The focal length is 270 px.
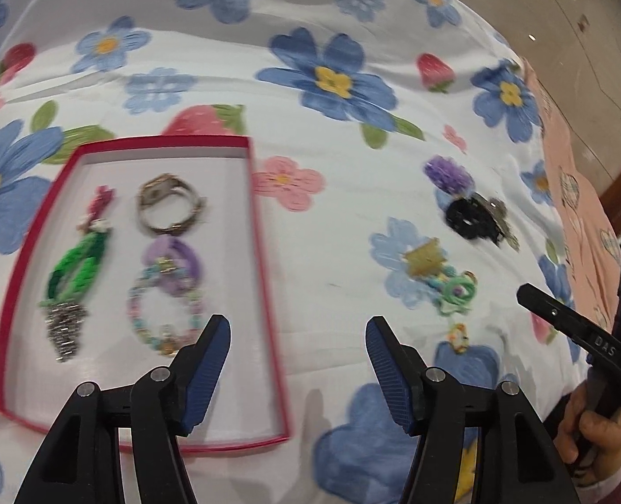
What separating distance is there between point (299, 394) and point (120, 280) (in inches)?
6.27

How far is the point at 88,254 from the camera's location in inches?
6.62

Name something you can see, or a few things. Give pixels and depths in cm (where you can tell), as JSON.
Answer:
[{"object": "pastel bead bracelet", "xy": [161, 309]}, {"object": "green braided bracelet", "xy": [77, 270]}, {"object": "watch", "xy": [168, 206], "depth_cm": 23.0}, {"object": "red-rimmed tray", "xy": [229, 255], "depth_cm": 21.9}]

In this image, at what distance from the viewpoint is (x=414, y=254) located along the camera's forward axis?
27.1cm

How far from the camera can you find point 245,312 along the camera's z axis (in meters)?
0.193

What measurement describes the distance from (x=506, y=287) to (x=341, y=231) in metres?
0.260

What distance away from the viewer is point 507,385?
63mm

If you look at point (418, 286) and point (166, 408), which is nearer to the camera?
point (166, 408)

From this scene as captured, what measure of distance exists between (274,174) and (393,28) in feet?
1.584

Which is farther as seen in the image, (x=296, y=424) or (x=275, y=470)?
(x=296, y=424)

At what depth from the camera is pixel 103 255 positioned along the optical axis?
18.2 cm

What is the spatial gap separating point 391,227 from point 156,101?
36.8cm

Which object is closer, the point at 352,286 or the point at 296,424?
the point at 296,424

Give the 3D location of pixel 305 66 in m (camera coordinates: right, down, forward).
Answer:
(-0.006, -0.346, 0.427)

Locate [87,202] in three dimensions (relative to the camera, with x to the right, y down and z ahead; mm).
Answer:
(-220, -49, 202)

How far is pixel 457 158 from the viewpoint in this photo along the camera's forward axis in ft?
1.616

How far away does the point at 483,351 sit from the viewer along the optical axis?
0.716 ft

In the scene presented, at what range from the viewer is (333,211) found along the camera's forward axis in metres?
0.284
